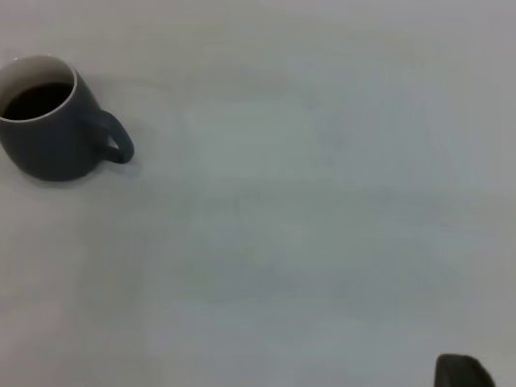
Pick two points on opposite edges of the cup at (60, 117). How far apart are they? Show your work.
Actual size ≈ 9.9 cm
Edge pixels: (12, 159), (91, 92)
Size in pixels = sqrt((91 - 12)^2 + (159 - 92)^2) = 104 px
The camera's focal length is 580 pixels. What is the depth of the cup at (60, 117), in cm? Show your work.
Distance = focal length * actual size / size in pixels = 580 * 9.9 / 104 = 55.2 cm
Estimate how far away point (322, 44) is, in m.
0.672
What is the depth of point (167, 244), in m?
0.541
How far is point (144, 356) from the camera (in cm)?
48.8
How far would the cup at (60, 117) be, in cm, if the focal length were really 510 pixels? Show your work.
Distance = focal length * actual size / size in pixels = 510 * 9.9 / 104 = 48.5 cm
